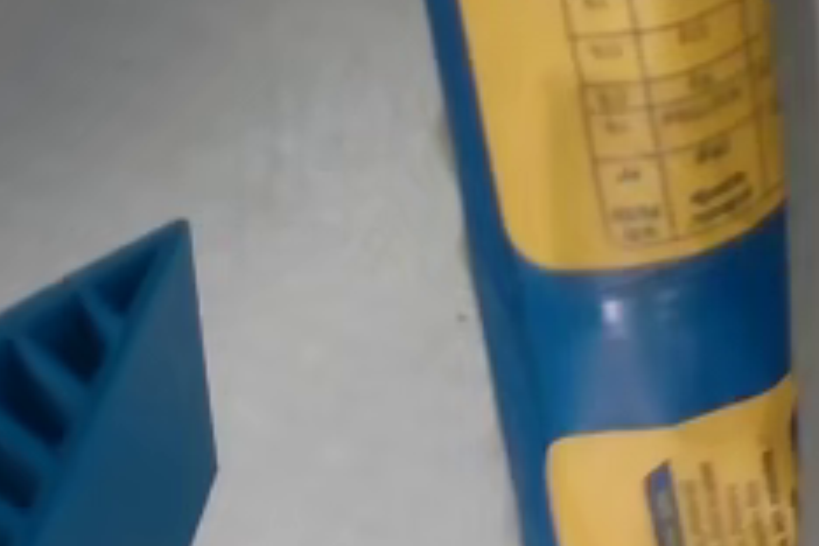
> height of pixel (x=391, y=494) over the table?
Roughly 0.0 centimetres
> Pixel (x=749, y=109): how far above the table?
Roughly 2.4 centimetres
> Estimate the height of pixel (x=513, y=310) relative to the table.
Roughly 2.2 centimetres
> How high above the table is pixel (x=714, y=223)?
Roughly 2.7 centimetres
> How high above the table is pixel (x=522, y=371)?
Roughly 2.2 centimetres
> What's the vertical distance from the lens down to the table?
Roughly 24.4 centimetres
